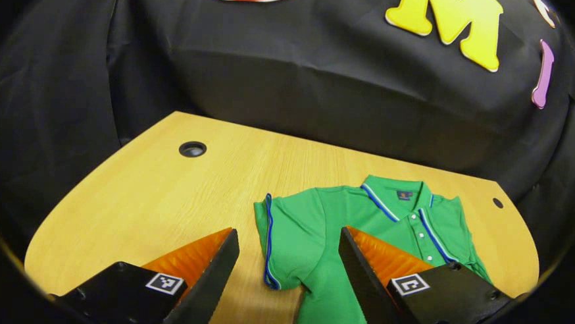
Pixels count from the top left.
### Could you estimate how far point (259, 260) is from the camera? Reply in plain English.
The camera sees point (259, 260) at a depth of 0.203 m.

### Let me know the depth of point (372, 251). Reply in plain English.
In camera coordinates, point (372, 251) has a depth of 0.110 m.

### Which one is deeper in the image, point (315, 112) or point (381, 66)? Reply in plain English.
Of point (381, 66) and point (315, 112), the one with the larger depth is point (315, 112).

